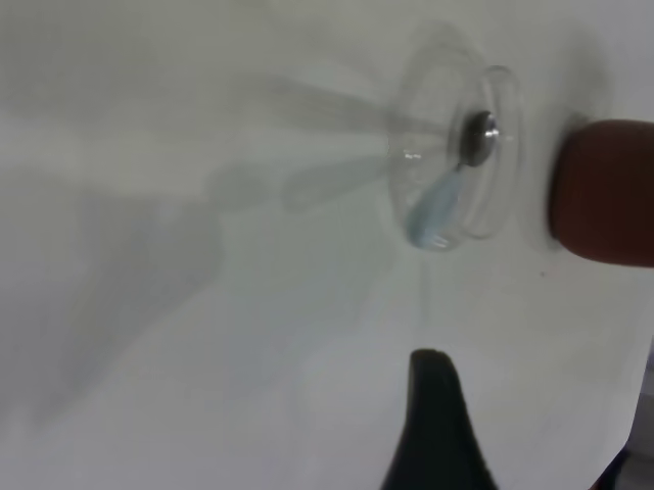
Please determine whether the point at (430, 163) is closer to the camera than the point at (535, 200). Answer yes or no.
=> yes
Please determine whether the point at (624, 438) is closer to the camera than the point at (287, 179). Answer yes or no.
=> no
Please determine whether the point at (33, 333) is closer to the camera than the point at (531, 469). Answer yes or no.
=> yes
Q: distance between the point at (531, 469) and the point at (316, 346)?
=> approx. 0.338m
Estimate how far from the lens the point at (316, 346) is.
=> approx. 0.237m
